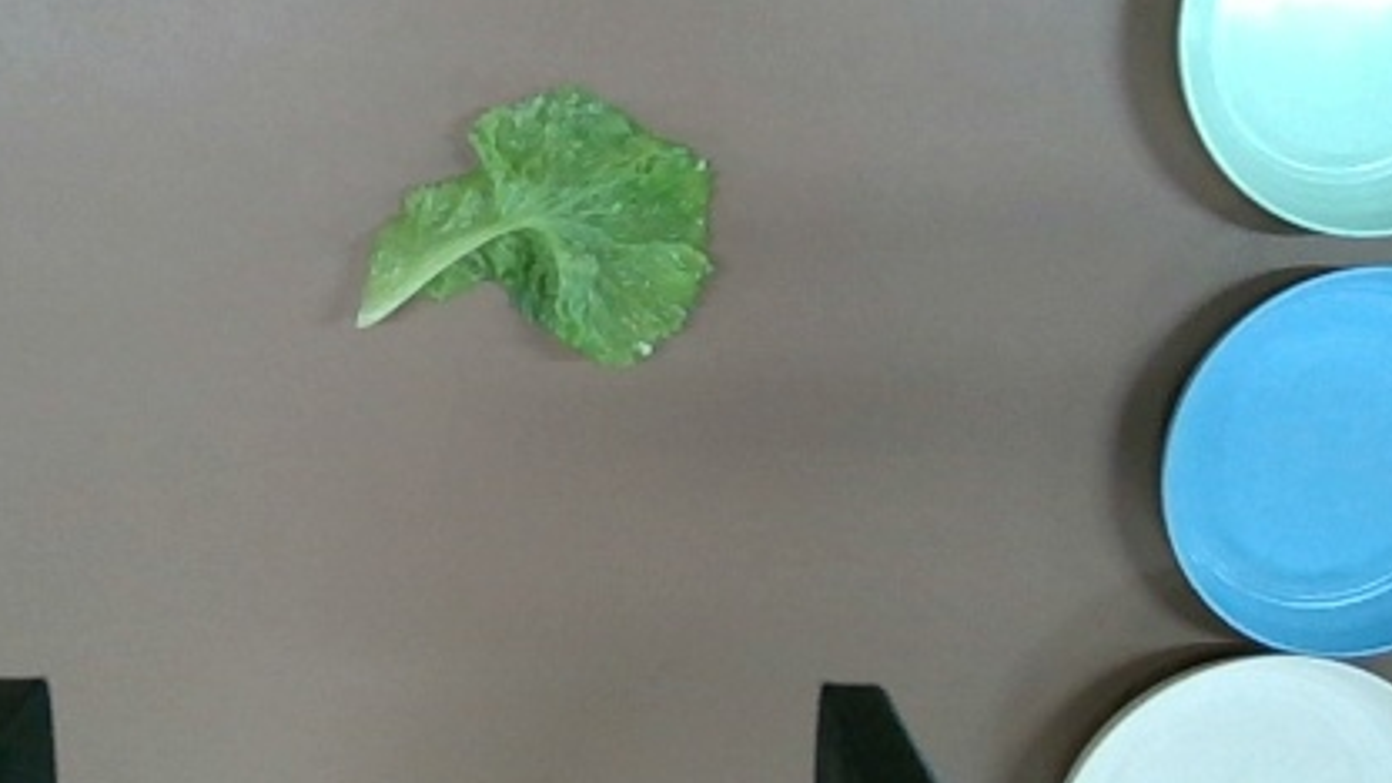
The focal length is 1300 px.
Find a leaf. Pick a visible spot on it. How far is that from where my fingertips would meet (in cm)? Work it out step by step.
Where the fingertips would meet: at (434, 759), depth ~ 16.4 cm
Leaf: at (577, 212), depth ~ 59.7 cm
Ahead = object depth - fingertip depth = 59.7 - 16.4 = 43.3 cm
Right of the fingertips ~ 3.8 cm
Down from the fingertips ~ -8.8 cm
Total distance = sqrt(ahead**2 + right**2 + down**2) = sqrt(43.3**2 + 3.8**2 + (-8.8)**2) = 44.3 cm
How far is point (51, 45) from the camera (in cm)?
59.1
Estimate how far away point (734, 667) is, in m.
0.655
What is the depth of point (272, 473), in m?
0.628
